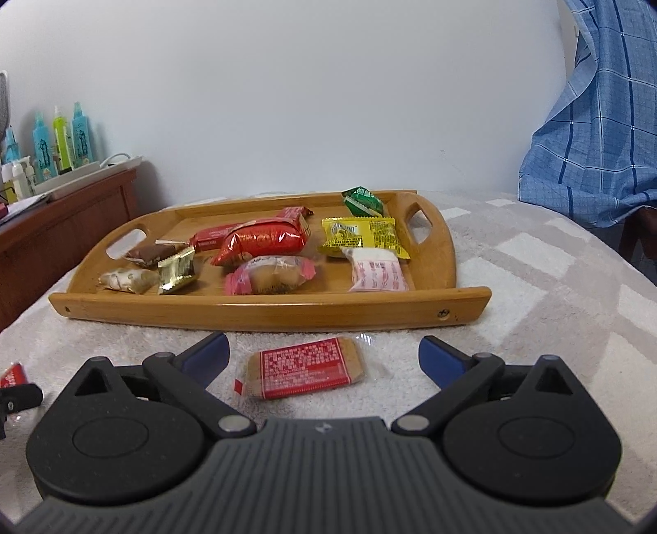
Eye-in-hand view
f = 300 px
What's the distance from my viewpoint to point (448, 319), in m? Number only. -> 0.179
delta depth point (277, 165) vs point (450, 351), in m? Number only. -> 0.528
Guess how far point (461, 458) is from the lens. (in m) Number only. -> 0.044
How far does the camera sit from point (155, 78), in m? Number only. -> 0.548
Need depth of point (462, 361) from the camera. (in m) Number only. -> 0.093
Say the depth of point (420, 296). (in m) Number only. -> 0.174
